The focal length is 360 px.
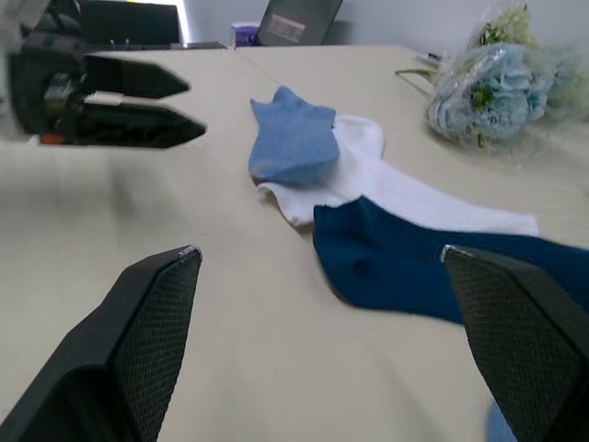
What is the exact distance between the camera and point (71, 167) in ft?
0.952

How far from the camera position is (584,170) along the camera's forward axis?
0.403 metres

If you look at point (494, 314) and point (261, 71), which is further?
point (261, 71)

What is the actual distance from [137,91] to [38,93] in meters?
0.091

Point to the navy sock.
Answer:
(433, 262)

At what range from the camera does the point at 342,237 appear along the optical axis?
0.243m

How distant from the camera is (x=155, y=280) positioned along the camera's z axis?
0.071 m

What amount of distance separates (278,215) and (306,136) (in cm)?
11.6

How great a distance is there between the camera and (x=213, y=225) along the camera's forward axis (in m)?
0.255

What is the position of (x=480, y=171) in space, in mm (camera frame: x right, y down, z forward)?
(195, -51, 369)

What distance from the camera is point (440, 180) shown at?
345mm

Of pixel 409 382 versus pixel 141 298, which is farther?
pixel 409 382

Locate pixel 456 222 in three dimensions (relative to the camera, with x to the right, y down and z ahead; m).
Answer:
(0.130, 0.001, 0.283)

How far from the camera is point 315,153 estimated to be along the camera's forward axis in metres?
0.312

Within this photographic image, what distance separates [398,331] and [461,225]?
122 millimetres

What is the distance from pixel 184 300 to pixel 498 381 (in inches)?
2.89

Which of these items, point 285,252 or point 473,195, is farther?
point 473,195

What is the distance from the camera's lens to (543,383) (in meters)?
0.064
